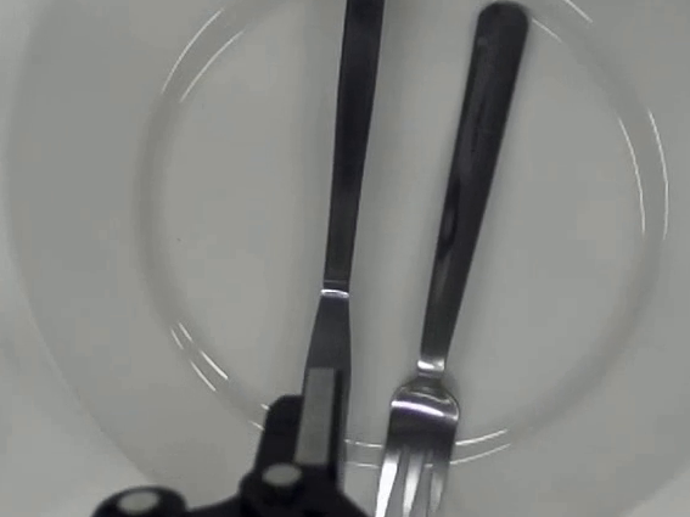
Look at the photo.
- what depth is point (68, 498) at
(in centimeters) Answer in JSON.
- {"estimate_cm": 34.1}
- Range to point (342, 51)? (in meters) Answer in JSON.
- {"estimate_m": 0.260}
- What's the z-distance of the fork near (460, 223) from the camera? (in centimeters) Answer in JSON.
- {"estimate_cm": 27.9}
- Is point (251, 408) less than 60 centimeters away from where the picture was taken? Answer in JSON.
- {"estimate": true}
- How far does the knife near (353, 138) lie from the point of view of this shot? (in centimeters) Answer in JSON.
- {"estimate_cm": 26.7}
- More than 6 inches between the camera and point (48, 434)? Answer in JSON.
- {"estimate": true}
